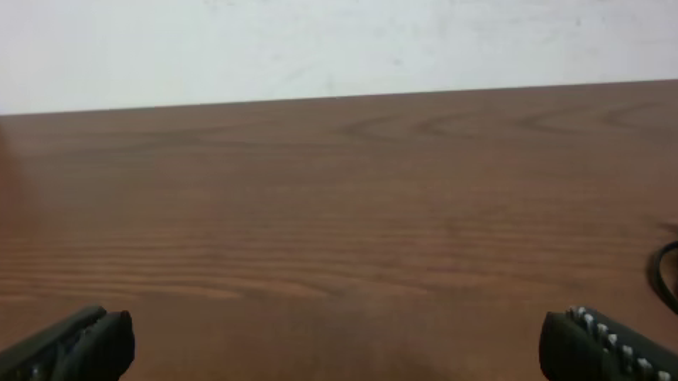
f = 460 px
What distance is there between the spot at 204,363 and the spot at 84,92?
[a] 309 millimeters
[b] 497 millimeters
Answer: b
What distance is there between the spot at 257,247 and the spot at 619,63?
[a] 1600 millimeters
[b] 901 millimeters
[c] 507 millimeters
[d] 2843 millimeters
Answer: c
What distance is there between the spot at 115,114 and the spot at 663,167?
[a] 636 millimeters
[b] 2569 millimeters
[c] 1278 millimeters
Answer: a
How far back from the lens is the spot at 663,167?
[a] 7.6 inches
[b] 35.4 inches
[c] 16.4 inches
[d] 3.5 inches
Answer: c
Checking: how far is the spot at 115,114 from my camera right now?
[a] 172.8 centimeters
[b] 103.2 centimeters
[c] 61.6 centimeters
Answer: c
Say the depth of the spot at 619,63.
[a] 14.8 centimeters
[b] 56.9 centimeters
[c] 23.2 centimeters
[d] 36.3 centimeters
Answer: b
